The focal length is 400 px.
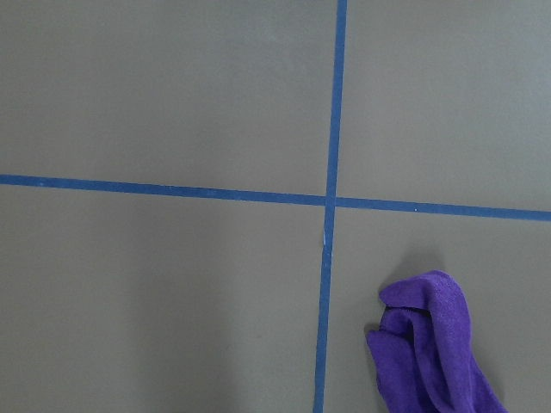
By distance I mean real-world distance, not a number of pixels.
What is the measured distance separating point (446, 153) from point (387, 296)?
6.21 inches

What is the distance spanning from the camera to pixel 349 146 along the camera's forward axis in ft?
1.33

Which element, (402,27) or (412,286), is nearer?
(412,286)

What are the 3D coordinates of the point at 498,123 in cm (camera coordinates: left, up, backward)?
(-22.9, 8.5, -41.1)

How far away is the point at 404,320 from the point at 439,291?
0.06m

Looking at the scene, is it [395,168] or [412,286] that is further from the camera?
[395,168]

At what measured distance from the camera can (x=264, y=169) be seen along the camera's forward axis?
400 millimetres

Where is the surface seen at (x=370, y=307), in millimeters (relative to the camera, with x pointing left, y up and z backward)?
(-94, -103, -399)

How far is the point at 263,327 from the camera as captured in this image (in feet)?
1.29

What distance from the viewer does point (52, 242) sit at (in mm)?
389

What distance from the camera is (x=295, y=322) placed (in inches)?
15.53

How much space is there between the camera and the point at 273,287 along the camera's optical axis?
39.5 cm

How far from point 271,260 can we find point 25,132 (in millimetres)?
275

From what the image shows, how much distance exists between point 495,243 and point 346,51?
249 mm

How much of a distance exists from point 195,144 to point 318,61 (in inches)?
5.98

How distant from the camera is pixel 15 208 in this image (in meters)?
0.39

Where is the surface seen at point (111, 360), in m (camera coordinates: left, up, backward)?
(0.160, -0.151, -0.386)

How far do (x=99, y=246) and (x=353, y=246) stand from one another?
0.25 metres

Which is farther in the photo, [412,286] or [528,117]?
[528,117]

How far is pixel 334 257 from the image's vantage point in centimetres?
39.9

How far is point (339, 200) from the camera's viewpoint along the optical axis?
0.40m
